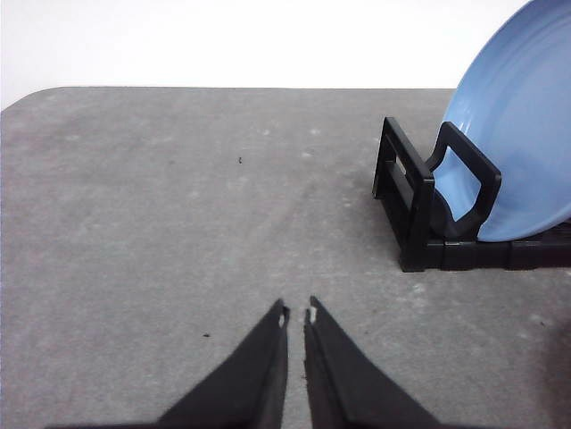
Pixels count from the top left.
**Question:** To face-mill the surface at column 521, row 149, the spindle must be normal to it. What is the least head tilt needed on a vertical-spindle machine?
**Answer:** About 65°

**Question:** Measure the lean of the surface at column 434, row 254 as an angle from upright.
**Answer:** About 12°

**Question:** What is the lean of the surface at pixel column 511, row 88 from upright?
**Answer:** About 12°

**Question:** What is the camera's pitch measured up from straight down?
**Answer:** About 56°

